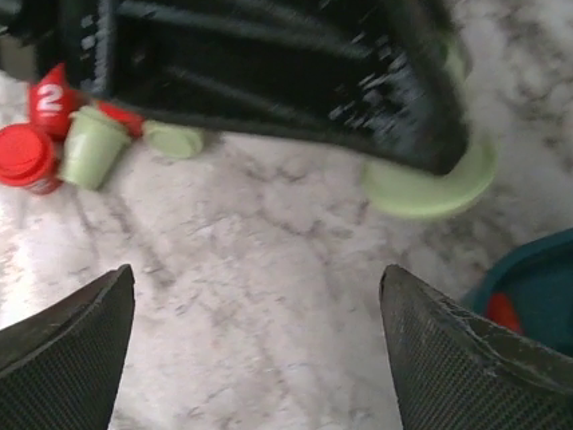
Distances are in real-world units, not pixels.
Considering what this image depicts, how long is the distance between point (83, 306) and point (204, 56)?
59mm

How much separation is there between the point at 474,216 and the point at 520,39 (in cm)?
13.5

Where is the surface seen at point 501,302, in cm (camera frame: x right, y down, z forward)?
(11.6, 4.7, 28.7)

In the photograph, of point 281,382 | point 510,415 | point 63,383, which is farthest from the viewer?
point 281,382

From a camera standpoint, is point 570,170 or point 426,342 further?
point 570,170

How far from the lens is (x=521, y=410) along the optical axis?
0.07 metres

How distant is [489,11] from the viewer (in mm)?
372

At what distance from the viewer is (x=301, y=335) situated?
0.987ft

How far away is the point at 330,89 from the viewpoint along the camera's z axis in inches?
4.43

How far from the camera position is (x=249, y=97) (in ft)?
0.38

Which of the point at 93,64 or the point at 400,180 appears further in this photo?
the point at 400,180

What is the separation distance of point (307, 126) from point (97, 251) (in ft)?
0.74

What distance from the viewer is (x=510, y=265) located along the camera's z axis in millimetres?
252

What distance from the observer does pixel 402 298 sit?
0.13 m

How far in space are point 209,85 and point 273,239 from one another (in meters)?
0.20

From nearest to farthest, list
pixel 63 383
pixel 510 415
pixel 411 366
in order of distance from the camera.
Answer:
pixel 510 415 → pixel 63 383 → pixel 411 366

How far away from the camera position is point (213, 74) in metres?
0.12

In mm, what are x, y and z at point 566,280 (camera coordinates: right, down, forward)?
(166, 39, 316)

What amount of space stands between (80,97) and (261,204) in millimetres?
128

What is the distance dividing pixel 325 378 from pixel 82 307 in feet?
0.69

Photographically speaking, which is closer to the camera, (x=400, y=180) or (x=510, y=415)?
(x=510, y=415)

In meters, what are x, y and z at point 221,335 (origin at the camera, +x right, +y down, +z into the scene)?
(-0.037, 0.069, 0.298)

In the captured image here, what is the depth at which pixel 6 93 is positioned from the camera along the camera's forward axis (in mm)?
330
